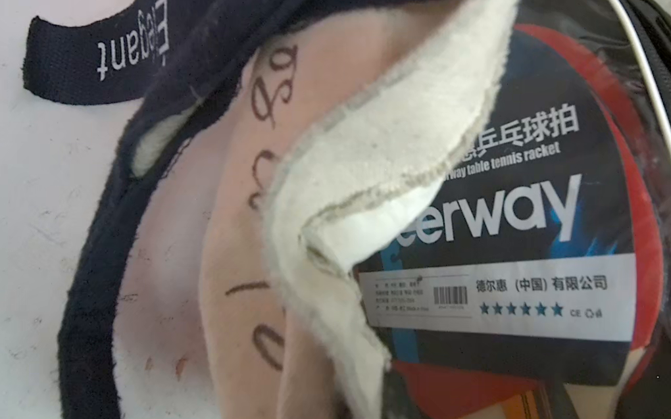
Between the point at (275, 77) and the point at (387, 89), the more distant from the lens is the point at (275, 77).
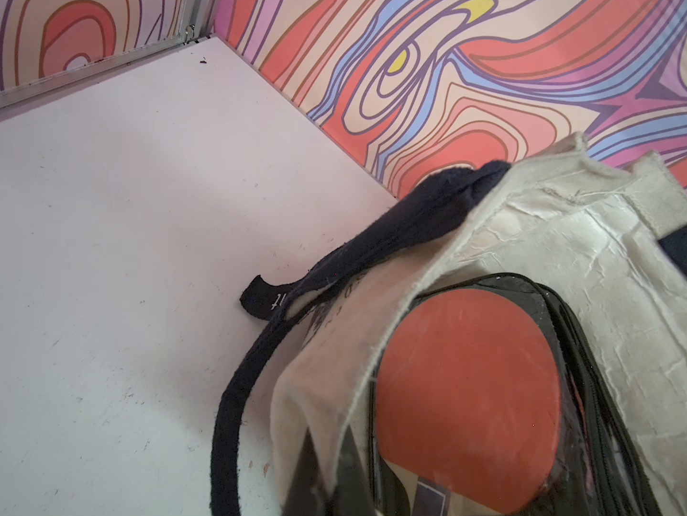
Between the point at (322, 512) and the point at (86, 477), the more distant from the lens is the point at (86, 477).
